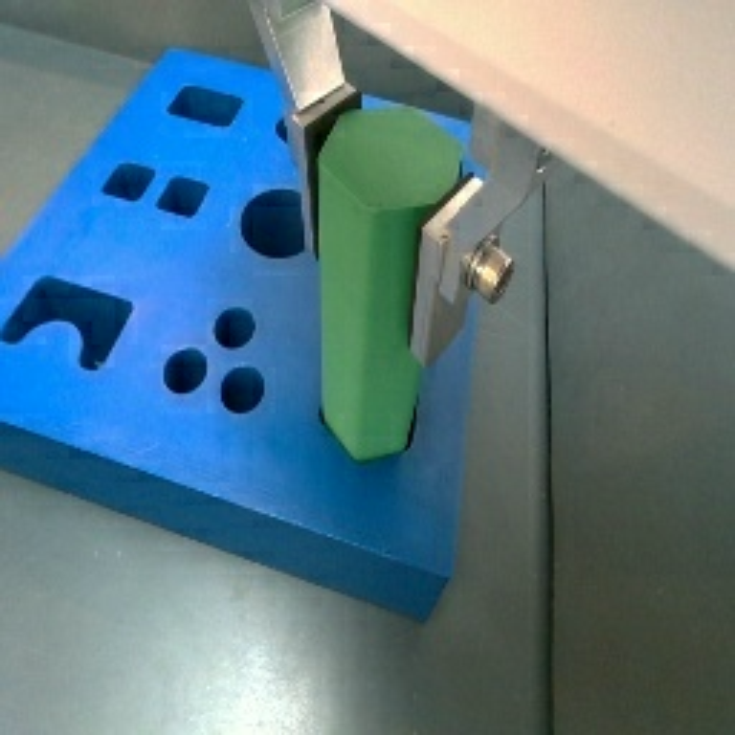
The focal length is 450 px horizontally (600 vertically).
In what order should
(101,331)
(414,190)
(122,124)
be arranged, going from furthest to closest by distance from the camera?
1. (122,124)
2. (101,331)
3. (414,190)

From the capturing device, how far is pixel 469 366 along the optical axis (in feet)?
0.685

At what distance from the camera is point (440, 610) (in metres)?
0.206

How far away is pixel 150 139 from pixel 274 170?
77mm

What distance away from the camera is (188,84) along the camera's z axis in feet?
0.973

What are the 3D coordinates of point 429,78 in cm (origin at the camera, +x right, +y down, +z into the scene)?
(5.5, -17.1, 35.1)

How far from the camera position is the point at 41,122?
1.139 feet

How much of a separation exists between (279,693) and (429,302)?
0.141m

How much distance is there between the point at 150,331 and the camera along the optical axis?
0.203 metres

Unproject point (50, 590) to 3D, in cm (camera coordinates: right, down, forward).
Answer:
(-13.8, 7.4, 19.8)

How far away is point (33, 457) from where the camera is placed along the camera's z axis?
19.7 centimetres

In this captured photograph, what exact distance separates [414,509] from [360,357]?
0.056 m

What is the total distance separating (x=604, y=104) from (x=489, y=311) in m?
0.234

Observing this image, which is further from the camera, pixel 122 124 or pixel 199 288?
pixel 122 124

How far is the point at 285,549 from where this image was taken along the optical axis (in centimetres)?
18.7

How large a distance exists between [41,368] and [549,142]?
0.207 m

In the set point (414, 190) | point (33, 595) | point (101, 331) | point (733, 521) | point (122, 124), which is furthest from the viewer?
point (122, 124)

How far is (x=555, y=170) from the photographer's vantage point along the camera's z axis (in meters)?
0.351

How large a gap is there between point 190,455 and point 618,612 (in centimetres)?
18.3

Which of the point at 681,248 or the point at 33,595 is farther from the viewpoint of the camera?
the point at 681,248

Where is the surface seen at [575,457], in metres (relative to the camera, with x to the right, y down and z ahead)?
(0.113, 0.035, 0.232)

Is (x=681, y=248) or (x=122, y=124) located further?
(x=122, y=124)

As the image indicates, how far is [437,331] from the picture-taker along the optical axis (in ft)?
0.439
